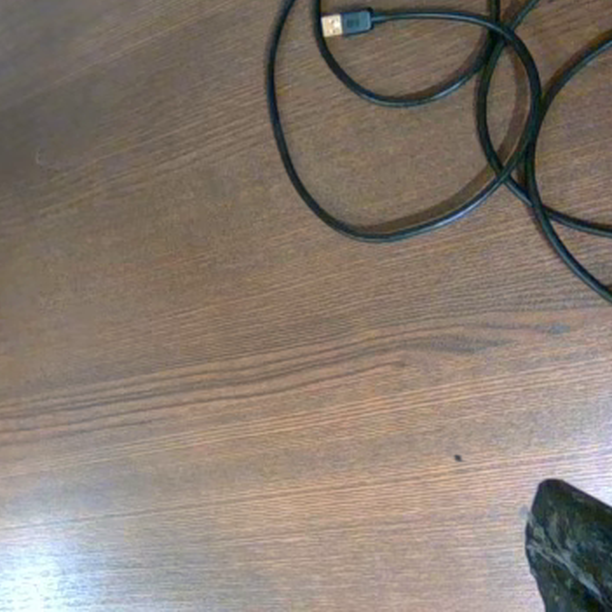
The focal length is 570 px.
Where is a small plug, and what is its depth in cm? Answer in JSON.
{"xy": [342, 25], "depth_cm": 36.9}
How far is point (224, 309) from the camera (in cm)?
40.9
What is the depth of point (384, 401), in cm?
37.4
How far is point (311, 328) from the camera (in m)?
0.39
